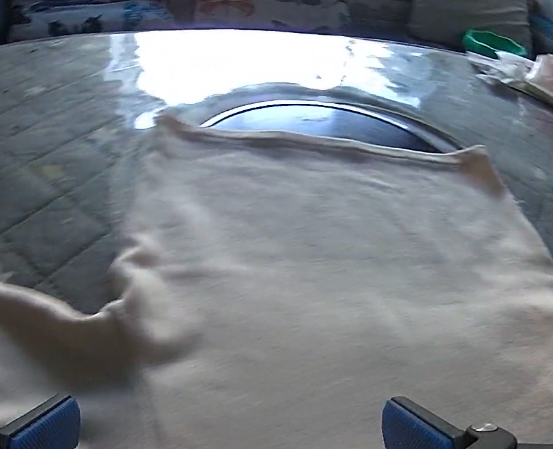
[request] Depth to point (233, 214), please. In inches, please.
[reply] 11.7
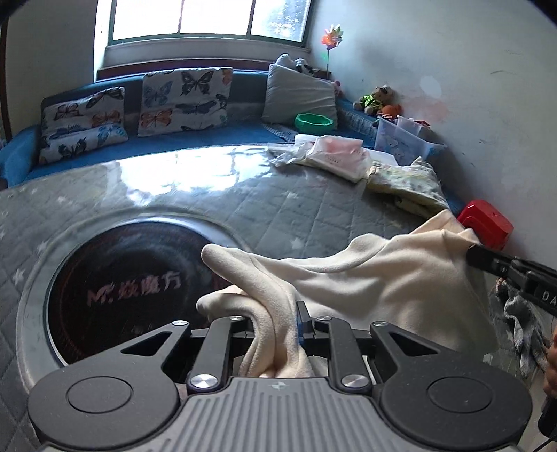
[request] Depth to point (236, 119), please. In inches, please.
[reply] 66.6
